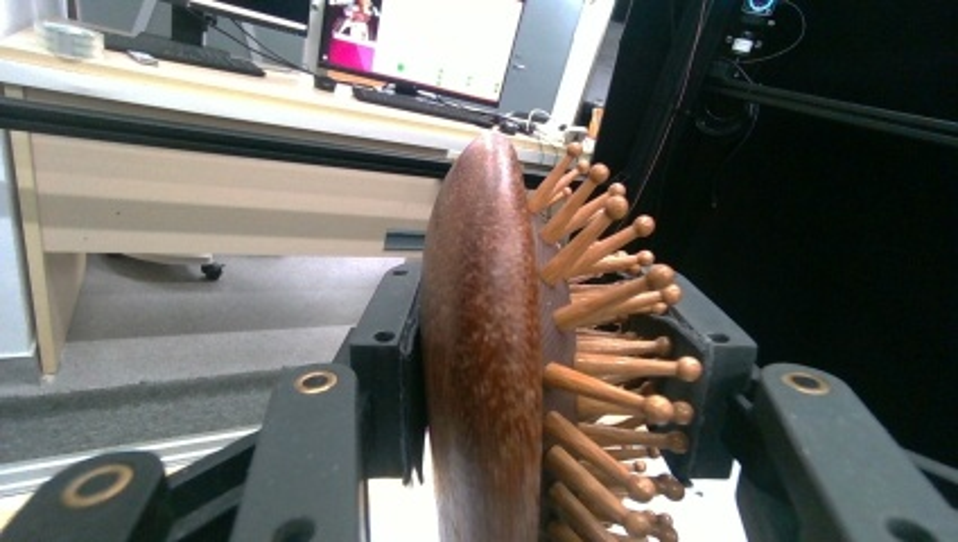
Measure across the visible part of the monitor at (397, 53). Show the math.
Actual span ≈ 62.2 cm
Endpoints: (319, 53), (511, 53)
Span in the image = 511 - 319 = 192 px
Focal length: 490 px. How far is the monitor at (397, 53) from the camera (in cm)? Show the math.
Distance from the camera = focal length × actual span / span in the image = 490 × 62.2 / 192 = 158.7 cm
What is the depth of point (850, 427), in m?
0.062
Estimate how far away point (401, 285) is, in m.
0.106
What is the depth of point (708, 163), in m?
1.333
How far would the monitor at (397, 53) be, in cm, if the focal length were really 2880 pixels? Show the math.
Distance from the camera = focal length × actual span / span in the image = 2880 × 62.2 / 192 = 933.0 cm
